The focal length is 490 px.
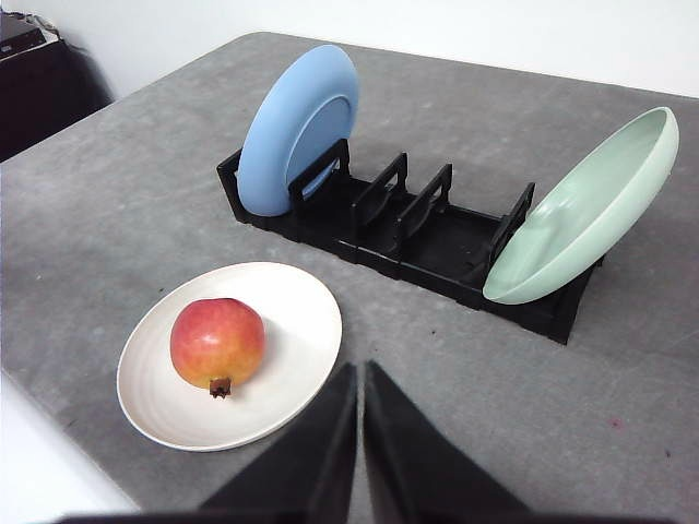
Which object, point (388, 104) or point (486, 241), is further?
point (388, 104)

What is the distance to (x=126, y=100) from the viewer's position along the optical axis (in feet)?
2.983

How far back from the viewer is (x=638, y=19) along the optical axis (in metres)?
0.666

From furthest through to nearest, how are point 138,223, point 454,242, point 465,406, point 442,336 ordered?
point 138,223 > point 454,242 > point 442,336 > point 465,406

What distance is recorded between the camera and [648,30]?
2.188ft

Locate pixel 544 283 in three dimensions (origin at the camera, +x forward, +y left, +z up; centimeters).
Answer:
(35.2, -13.2, -1.6)

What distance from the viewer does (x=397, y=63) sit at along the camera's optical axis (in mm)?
879

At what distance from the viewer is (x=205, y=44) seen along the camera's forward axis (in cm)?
122.4

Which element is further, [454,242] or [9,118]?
[9,118]

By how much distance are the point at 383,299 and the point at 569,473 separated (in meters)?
0.217

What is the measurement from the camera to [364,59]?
91.3 centimetres

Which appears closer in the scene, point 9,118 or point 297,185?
point 297,185

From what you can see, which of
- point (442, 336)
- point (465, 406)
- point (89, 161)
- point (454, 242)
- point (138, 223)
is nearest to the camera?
point (465, 406)

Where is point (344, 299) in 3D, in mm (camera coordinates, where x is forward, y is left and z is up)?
(498, 15, -40)

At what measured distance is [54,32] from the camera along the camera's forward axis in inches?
61.88

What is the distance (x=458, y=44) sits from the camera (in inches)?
33.15

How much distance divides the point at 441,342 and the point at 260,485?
1.269 ft

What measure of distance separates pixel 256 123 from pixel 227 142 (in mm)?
323

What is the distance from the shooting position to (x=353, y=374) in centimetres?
12.4

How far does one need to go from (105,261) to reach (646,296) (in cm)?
57.9

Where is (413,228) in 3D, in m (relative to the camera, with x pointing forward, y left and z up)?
(0.507, -0.056, 0.033)

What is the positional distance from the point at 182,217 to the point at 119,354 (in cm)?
20.8

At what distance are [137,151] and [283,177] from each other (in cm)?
38.9
